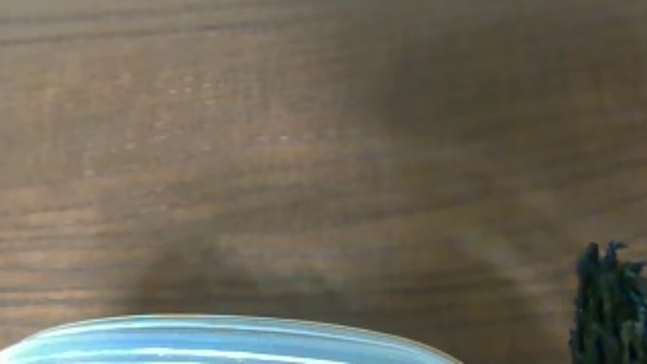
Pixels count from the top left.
* **camera range to the point at (x=57, y=19):** 27.8 cm
* **the point at (x=324, y=255) observed depth:** 24.1 cm
* **the point at (x=365, y=35) range from camera:** 25.6 cm
* **measured depth of the point at (x=407, y=37):** 25.3 cm
